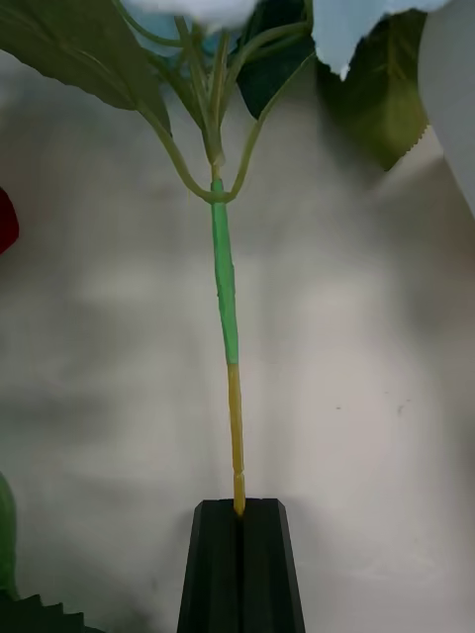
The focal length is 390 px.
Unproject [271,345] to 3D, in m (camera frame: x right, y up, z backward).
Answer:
(0.011, -0.008, -0.113)

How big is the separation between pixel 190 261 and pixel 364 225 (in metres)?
0.054

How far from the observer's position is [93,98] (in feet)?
0.418

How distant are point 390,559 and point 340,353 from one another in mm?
56

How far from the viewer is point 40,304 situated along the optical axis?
0.379 ft

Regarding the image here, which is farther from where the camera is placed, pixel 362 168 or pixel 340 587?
pixel 362 168

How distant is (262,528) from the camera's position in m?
0.089

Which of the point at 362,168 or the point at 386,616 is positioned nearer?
the point at 386,616

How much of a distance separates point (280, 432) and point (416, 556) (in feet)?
0.157

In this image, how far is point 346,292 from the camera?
0.115m

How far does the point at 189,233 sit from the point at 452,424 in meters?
0.094

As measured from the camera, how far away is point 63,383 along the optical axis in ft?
0.365

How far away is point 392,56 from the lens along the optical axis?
0.116 m

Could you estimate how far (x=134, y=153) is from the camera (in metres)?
0.124

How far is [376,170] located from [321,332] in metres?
0.055

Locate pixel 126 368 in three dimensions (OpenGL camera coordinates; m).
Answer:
(-0.031, -0.015, -0.112)

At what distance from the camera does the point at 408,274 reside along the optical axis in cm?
11.6

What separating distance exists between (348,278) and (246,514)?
0.232ft

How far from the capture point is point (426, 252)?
4.61 inches

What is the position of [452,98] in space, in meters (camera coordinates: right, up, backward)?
(0.052, 0.052, -0.091)
